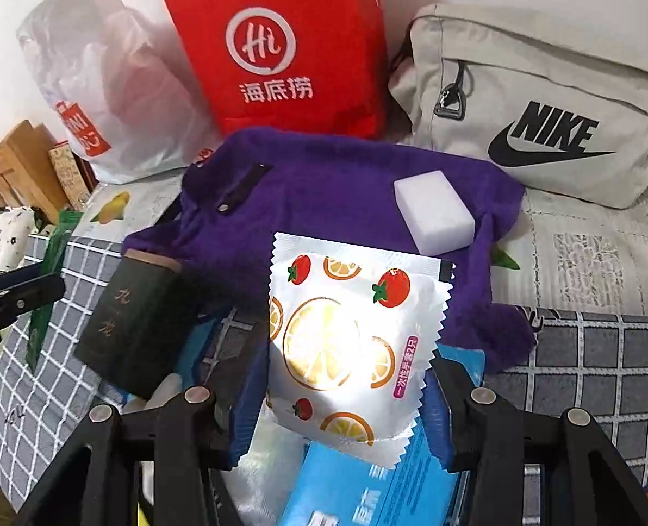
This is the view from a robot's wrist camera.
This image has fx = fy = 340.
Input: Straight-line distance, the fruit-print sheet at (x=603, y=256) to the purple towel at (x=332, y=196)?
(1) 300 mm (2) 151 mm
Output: (1) 300 mm
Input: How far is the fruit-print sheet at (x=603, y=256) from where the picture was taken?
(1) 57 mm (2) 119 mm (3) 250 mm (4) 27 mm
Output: (3) 250 mm
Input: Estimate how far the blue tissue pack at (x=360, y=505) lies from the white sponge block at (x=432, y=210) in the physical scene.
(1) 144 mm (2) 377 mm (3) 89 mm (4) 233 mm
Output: (4) 233 mm
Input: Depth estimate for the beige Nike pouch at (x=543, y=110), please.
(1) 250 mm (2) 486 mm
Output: (1) 250 mm
